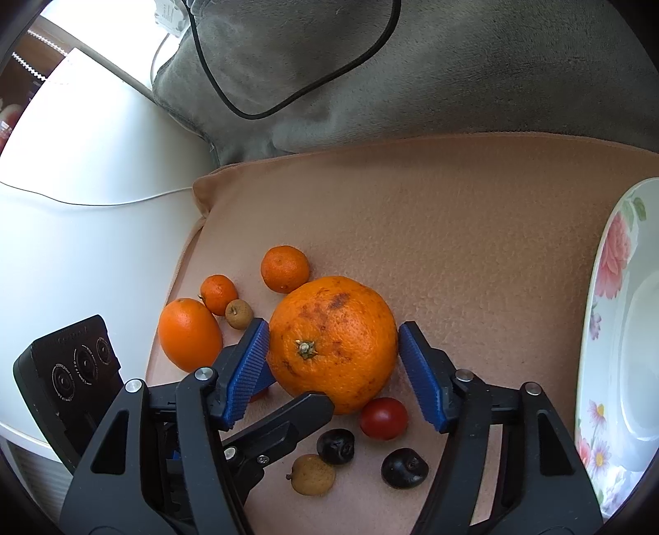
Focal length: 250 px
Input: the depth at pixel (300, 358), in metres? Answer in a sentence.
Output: In this image, the depth of pixel (300, 358) is roughly 0.108 metres.
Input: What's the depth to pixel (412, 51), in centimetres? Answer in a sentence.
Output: Pixel (412, 51) has a depth from the camera of 9.4 centimetres.
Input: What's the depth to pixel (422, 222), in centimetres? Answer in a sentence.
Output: Measured from the camera, pixel (422, 222) is 15.3 centimetres away.
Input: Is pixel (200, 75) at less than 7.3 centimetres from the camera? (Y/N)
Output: N
